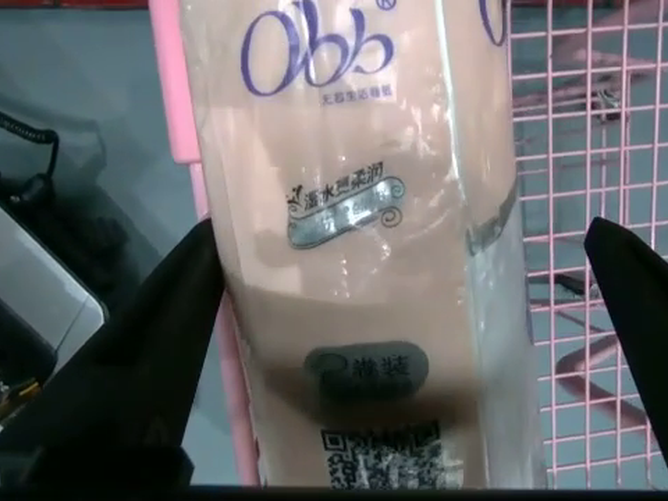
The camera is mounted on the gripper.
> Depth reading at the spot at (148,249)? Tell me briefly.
0.78 meters or so.
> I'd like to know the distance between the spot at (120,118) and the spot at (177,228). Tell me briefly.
That's roughly 0.19 meters.
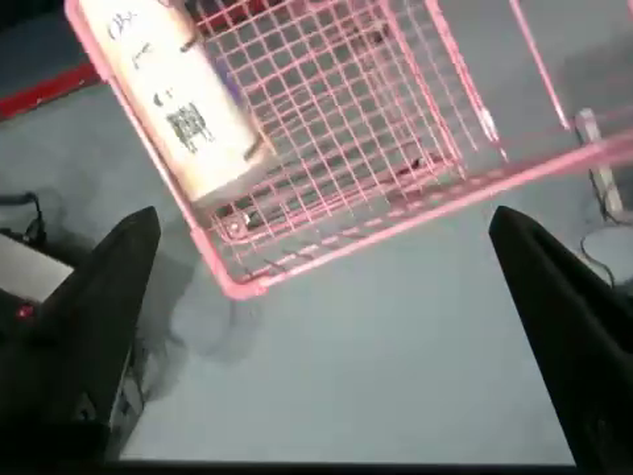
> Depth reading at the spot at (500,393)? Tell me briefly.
1.25 meters or so.
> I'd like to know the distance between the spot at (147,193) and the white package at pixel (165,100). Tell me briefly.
That's roughly 0.69 meters.
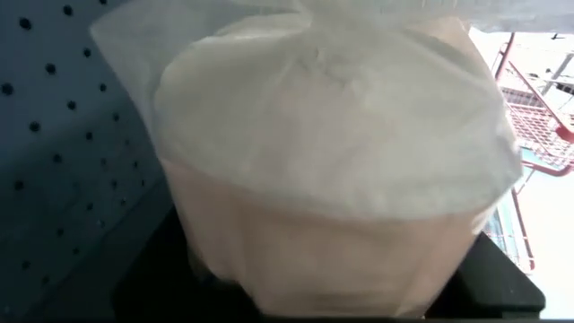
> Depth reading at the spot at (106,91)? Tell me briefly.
0.22 meters or so.
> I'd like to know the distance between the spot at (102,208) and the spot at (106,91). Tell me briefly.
That's roughly 0.10 meters.
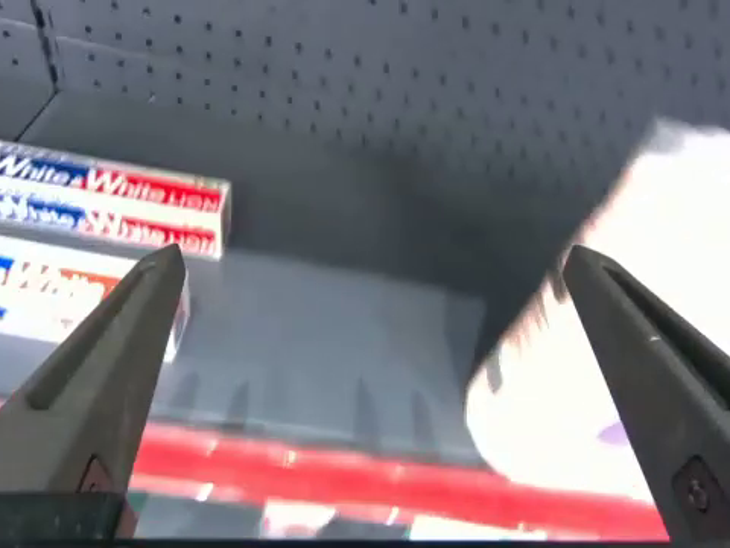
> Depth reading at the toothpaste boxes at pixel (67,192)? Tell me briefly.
0.33 meters or so.
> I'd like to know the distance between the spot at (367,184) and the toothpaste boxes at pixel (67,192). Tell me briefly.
That's roughly 0.24 meters.
